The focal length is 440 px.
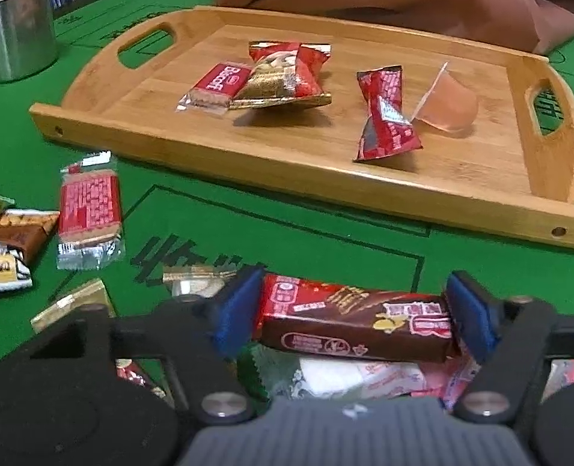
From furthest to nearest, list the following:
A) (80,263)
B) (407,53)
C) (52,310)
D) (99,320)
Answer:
(407,53), (80,263), (52,310), (99,320)

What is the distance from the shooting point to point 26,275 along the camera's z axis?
197 millimetres

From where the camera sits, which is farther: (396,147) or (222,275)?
(396,147)

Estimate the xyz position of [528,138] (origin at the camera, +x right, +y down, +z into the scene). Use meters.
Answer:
(0.165, -0.062, 0.271)

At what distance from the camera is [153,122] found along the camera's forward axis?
0.294 m

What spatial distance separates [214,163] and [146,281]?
79mm

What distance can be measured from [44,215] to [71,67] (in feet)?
0.805

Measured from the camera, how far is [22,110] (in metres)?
0.335

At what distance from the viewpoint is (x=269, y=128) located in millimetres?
285

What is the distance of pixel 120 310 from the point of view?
195 millimetres

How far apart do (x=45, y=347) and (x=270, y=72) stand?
0.778 feet

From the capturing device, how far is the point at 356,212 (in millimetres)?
240

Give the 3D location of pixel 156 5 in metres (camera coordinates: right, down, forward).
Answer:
(-0.196, -0.312, 0.557)

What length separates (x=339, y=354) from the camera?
0.131 meters

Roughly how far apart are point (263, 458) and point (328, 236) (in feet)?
0.594

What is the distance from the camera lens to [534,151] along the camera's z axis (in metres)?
0.254

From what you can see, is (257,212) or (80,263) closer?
(80,263)

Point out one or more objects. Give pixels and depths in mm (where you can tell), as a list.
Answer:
- brown-and-red chocolate bar [357, 320]: 126 mm
- wooden tray [300, 152]
- red biscuit pack [216, 83]: 315 mm
- jelly cup [451, 108]: 266 mm
- red bar [381, 114]: 257 mm
- gold-and-red nut pack [285, 77]: 273 mm
